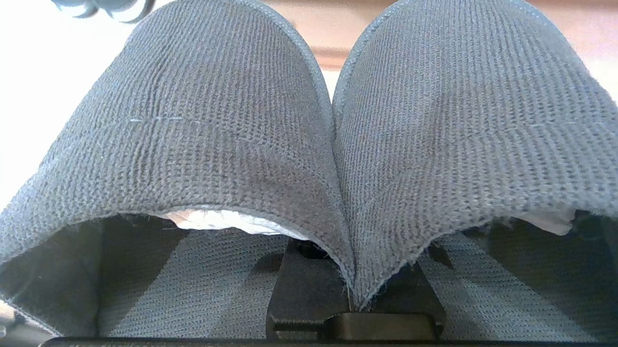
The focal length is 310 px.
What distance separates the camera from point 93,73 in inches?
23.02

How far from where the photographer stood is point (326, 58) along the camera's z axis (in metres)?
0.469

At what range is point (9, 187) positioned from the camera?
593mm

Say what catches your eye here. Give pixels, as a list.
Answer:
- slippers (333, 144)

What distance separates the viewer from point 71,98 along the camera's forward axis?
58.7cm

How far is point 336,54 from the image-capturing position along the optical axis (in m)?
0.464

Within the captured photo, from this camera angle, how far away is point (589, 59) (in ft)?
1.614
